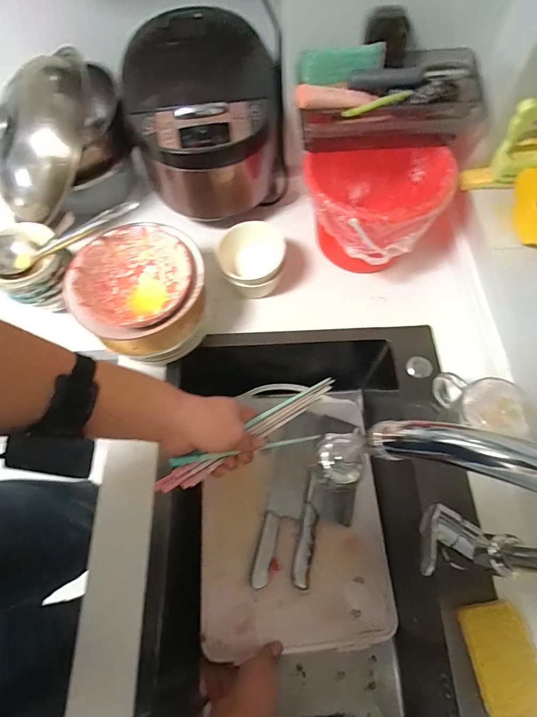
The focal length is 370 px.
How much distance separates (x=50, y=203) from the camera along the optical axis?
0.680m

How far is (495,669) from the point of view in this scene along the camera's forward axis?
42.8 centimetres

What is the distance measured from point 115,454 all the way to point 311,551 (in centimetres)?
35.4

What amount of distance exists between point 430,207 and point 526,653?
56.2 cm

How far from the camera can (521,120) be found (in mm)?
518

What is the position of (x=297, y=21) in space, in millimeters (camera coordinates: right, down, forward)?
(44, -507, 564)

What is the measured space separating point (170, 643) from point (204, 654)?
2.11 inches

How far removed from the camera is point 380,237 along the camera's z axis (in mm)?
556

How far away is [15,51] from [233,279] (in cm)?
81.5

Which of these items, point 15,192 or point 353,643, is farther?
point 15,192

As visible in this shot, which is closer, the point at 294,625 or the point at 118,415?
the point at 118,415

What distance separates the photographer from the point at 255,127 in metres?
0.571

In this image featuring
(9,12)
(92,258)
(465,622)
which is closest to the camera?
(465,622)

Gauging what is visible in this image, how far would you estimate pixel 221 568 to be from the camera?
60.5cm

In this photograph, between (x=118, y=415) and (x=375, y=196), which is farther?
(x=375, y=196)

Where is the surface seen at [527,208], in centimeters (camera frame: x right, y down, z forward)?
(38.4, -22.3, 55.6)

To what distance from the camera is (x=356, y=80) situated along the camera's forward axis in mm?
532

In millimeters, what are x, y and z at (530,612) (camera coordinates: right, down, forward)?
(353, 342, 506)

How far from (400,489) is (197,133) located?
0.659m

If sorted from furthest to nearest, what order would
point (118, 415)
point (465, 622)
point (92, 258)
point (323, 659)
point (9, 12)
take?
point (9, 12), point (323, 659), point (92, 258), point (465, 622), point (118, 415)

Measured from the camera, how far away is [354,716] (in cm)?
60.6

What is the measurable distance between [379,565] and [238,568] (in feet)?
0.795

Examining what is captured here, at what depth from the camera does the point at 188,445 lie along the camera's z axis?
0.410 metres
